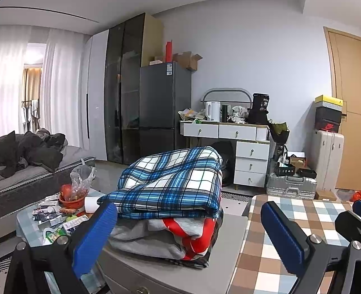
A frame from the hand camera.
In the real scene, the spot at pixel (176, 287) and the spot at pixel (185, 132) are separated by 1.44 meters, point to point.
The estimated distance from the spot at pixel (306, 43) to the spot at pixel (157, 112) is 1.92 meters.
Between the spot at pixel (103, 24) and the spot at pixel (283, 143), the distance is 2.81 meters.
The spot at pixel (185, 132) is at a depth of 1.62 meters.
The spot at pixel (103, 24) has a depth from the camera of 1.90 meters.
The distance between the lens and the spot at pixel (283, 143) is 1.47 meters.
